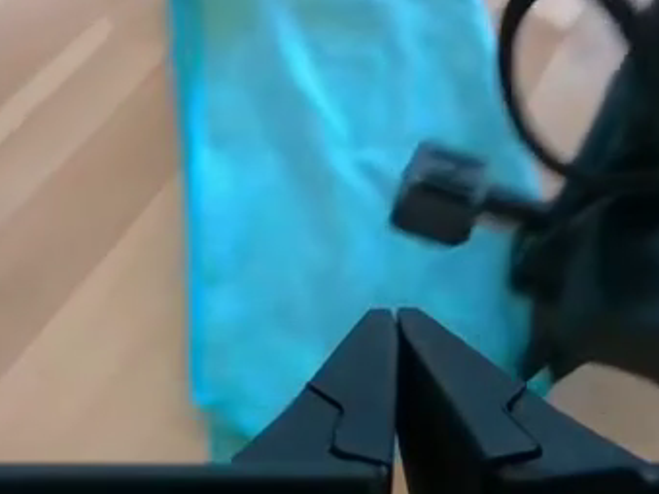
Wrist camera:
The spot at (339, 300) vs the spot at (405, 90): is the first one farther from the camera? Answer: No.
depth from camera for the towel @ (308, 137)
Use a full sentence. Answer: The distance from the camera to the towel @ (308, 137) is 0.343 m.
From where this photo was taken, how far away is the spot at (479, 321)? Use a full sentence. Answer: Looking through the camera, the spot at (479, 321) is about 0.313 m away.
